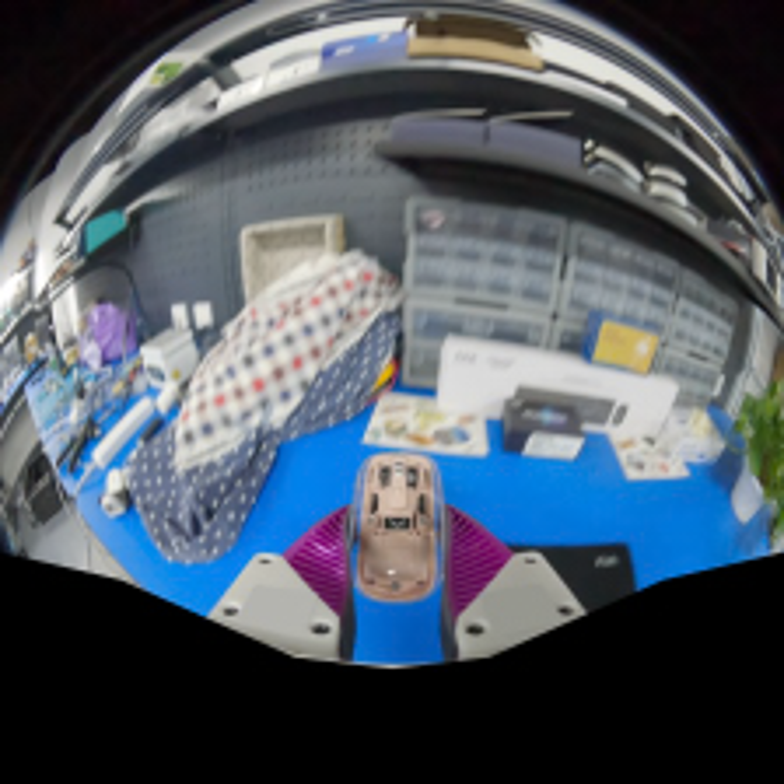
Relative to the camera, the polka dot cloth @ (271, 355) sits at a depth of four hundred fifty millimetres.
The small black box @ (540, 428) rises fifty-seven millimetres from the table.
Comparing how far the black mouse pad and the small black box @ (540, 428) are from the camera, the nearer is the black mouse pad.
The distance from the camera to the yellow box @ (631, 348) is four hundred twenty-nine millimetres.
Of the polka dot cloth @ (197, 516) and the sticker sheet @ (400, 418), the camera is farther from the sticker sheet.
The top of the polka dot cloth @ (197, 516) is one hundred thirty-eight millimetres above the table.
